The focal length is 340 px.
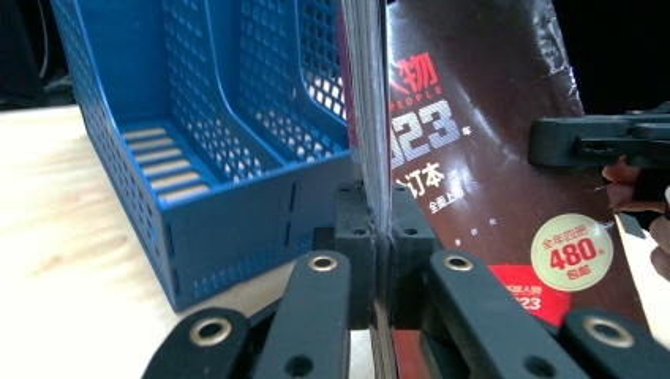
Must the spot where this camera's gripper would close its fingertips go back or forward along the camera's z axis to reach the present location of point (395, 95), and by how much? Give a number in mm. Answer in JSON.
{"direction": "forward", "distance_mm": 61}

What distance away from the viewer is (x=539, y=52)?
18.7 centimetres

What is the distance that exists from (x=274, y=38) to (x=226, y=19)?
0.082 m

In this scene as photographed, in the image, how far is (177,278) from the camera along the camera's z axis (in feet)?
0.694

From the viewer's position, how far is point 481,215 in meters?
0.183

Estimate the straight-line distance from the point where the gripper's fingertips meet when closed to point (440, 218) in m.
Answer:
0.078

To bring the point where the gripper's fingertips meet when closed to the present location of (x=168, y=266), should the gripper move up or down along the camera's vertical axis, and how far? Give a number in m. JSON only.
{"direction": "down", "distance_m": 0.038}

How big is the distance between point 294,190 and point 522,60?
0.512 ft

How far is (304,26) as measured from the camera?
0.328 m

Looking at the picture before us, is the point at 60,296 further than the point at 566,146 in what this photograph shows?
Yes

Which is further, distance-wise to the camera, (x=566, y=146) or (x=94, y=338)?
(x=94, y=338)

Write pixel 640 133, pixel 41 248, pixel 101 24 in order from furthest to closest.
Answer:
pixel 101 24 → pixel 41 248 → pixel 640 133

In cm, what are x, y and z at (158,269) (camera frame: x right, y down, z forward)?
(-11.9, 5.4, 23.0)

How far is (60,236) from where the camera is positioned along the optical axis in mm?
260

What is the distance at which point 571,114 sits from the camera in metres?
0.189

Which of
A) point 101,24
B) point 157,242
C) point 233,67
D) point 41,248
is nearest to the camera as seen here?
point 157,242

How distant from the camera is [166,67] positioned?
368mm

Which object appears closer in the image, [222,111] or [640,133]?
[640,133]

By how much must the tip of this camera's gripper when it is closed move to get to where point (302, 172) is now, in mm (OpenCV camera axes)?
(-31, -19, 115)

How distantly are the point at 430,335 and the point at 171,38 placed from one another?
0.367 m

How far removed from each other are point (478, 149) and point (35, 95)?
176.7 cm

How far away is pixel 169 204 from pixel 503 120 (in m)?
0.185

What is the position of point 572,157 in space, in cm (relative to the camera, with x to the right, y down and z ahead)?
(12.5, -1.7, 17.9)

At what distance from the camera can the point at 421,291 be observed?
0.264ft

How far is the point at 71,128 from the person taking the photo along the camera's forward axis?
1.215ft

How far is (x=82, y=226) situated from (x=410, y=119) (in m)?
0.266

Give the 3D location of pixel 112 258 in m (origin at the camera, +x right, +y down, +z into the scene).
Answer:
(-0.165, 0.051, 0.253)
